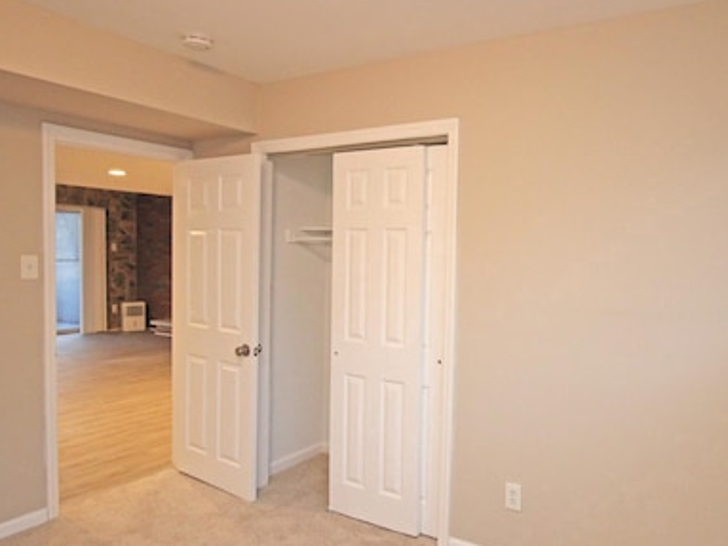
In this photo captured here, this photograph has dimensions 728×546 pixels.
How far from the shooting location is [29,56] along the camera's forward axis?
2629mm

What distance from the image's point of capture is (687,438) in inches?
81.9

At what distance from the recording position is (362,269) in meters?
3.15

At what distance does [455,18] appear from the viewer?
2408mm

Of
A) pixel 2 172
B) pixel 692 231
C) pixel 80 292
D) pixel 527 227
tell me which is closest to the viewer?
pixel 692 231

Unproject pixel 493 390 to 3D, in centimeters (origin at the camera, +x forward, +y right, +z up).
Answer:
(263, 63, -57)

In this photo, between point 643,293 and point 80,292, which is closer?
point 643,293

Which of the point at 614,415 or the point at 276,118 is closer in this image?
the point at 614,415

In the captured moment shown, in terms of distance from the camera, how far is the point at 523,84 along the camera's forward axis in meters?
2.51

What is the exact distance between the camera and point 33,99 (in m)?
3.04

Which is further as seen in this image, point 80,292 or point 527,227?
point 80,292

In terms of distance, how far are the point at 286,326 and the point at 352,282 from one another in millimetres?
902

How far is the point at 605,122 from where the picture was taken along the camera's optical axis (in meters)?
2.28

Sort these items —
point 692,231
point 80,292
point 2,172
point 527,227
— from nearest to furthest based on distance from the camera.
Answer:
point 692,231 → point 527,227 → point 2,172 → point 80,292

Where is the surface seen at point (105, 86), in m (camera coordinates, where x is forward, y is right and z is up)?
(2.89, -1.18, 0.87)

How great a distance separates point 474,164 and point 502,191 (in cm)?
20

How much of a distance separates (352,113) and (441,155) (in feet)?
2.00

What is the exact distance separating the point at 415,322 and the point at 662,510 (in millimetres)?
1439

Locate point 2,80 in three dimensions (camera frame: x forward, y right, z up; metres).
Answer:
(2.73, -1.53, 0.83)

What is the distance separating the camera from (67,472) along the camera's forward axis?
3.97m

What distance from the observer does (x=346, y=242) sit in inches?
126

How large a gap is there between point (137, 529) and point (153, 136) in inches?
91.1

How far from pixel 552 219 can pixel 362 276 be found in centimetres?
114
